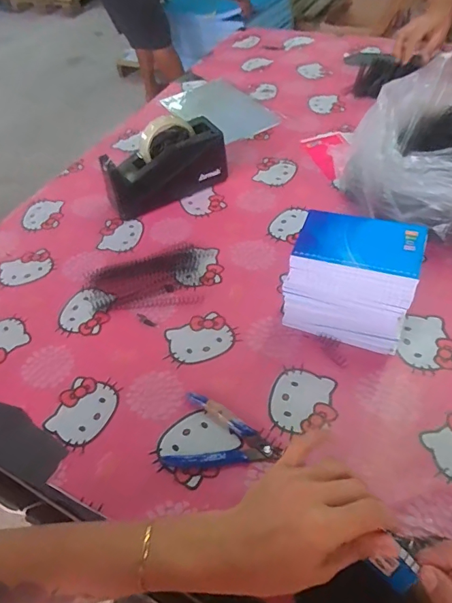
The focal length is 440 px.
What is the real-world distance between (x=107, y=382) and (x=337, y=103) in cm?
77.2

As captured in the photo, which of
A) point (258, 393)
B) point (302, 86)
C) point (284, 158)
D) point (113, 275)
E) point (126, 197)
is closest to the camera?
point (258, 393)

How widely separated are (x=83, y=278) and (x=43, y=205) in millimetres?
235

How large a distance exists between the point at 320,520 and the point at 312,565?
2.9 cm

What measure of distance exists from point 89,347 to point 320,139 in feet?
1.93

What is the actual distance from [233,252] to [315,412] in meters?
0.28

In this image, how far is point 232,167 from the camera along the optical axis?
81.6 centimetres

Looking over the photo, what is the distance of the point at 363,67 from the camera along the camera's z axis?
1028mm

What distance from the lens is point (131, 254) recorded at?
27.02 inches

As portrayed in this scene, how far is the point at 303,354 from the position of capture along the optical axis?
21.04 inches

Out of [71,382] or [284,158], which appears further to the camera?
[284,158]

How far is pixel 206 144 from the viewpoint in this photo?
28.92 inches

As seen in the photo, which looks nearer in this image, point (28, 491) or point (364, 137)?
point (28, 491)

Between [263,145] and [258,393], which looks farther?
[263,145]

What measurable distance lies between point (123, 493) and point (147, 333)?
0.20 meters

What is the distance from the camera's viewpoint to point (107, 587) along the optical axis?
1.045 feet

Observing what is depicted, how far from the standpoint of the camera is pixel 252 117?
93.3cm

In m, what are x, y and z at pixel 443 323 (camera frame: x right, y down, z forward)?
(0.269, 0.027, 0.546)

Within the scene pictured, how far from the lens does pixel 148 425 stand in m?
0.50

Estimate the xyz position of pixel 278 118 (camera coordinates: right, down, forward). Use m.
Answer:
(0.111, -0.387, 0.932)

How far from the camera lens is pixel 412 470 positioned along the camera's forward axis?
0.44m

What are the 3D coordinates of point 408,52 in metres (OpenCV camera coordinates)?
(0.371, -0.506, 0.896)

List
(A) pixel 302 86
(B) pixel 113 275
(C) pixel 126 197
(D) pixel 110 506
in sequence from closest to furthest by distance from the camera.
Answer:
1. (D) pixel 110 506
2. (B) pixel 113 275
3. (C) pixel 126 197
4. (A) pixel 302 86
